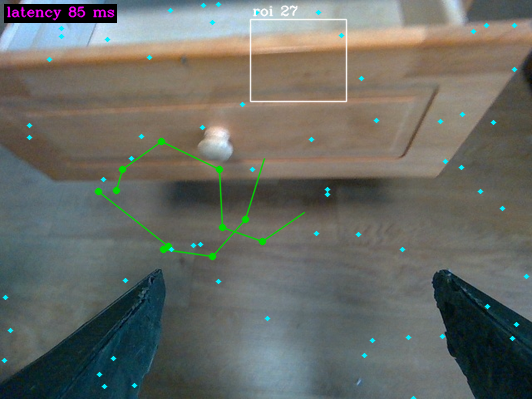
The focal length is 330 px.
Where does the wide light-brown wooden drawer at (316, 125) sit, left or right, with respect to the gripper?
right
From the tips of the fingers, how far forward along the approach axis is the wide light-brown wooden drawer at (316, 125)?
6.1 inches
